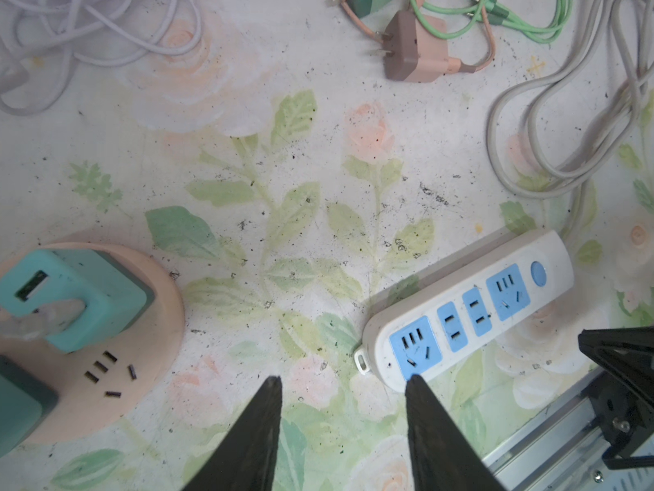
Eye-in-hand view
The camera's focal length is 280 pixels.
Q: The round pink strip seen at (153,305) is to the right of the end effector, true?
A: nope
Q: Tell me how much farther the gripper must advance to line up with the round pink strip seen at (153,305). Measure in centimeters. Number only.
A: 6.5
